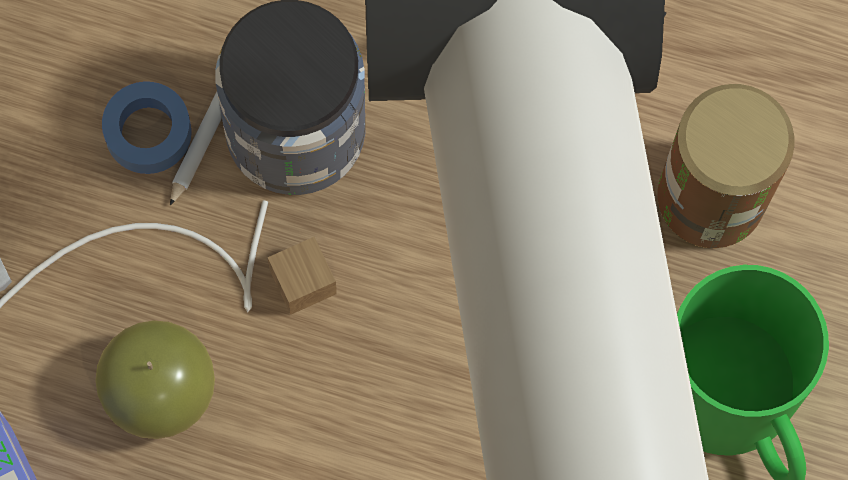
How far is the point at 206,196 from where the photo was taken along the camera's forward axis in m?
1.589

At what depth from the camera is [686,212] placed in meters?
1.534

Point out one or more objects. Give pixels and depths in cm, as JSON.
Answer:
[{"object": "mug", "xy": [752, 361], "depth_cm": 156.3}, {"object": "jar", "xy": [292, 97], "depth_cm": 147.6}]

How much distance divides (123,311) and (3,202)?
0.101m

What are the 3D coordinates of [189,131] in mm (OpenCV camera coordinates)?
(-142, -66, 1586)

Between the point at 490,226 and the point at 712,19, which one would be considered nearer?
the point at 490,226

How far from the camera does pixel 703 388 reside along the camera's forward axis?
155.8 centimetres

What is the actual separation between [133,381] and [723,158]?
1.174 feet

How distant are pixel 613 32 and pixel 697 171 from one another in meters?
0.450

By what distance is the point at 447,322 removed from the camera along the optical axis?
157.0 centimetres

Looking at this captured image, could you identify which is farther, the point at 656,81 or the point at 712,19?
the point at 712,19

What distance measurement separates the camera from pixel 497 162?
3.289ft

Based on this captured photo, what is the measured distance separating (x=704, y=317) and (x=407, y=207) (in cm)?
19.1

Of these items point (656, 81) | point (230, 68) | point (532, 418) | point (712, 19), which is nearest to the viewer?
point (532, 418)

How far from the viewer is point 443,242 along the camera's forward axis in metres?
1.583

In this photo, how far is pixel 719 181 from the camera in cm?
146.9

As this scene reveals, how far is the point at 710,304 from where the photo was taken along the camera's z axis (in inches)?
60.29

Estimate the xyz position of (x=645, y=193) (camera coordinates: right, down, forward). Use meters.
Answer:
(0.086, -0.018, 1.013)
